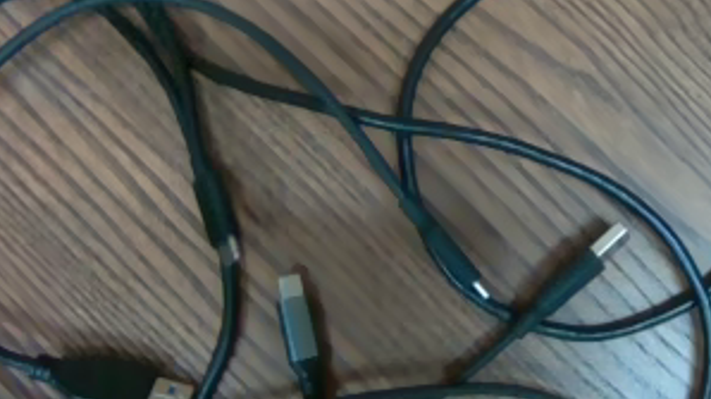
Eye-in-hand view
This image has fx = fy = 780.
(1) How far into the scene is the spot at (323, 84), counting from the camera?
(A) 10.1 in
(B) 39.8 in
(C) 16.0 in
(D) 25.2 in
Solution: (A)
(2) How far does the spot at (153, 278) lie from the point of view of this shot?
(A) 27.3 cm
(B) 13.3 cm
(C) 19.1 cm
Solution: (A)
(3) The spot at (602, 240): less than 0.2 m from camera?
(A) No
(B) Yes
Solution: (A)
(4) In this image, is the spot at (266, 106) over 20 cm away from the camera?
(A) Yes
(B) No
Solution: (A)
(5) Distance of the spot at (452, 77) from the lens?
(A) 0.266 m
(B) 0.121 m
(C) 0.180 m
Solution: (A)
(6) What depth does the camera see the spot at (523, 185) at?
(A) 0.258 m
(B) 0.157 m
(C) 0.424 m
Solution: (A)
